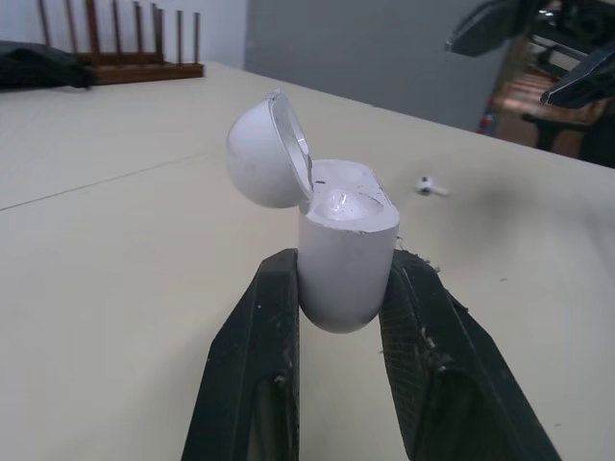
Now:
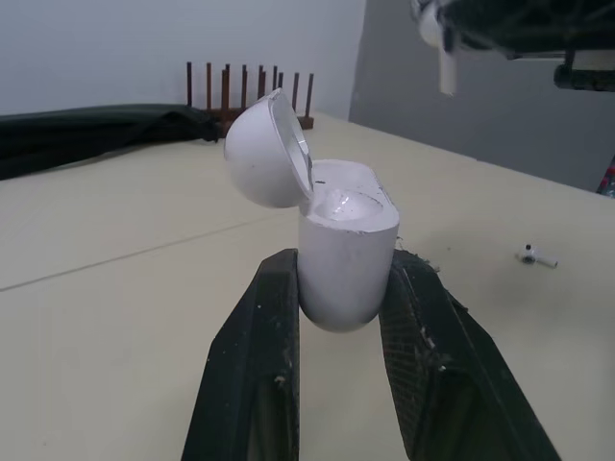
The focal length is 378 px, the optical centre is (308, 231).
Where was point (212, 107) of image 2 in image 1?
[80, 50]
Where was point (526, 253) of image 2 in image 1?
[422, 185]
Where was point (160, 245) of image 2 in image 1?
[18, 205]
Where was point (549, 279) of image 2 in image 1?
[444, 208]
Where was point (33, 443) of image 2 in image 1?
out of view
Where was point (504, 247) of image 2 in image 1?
[402, 181]
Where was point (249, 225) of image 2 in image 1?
[133, 176]
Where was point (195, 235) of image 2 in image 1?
[65, 191]
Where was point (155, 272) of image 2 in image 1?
[10, 236]
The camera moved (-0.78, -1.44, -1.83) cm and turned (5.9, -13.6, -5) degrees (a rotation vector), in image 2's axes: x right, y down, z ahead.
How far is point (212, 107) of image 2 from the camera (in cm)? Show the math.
In image 1: (80, 50)
Lens distortion: small
Without the rotation = (80, 50) rotated by (-5.9, 13.6, 5) degrees = (208, 98)
Parallax in y = 98 - 107 = -9 px, too small to triangulate
Depth by eye ~ 69.3 cm
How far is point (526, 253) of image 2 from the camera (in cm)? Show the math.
In image 1: (422, 185)
Lens distortion: small
Without the rotation = (422, 185) rotated by (-5.9, 13.6, 5) degrees = (531, 237)
Parallax in y = 237 - 253 = -16 px
Pixels from centre = 237 - 231 = 6 px
Depth = (focal length * move down - pixels from centre * move ahead) / parallax = (378 * (-1.44) - 6 * (-1.83)) / (-16) = (-544.32 - (-10.98)) / (-16) = -533.34 / (-16) = 33.3 cm
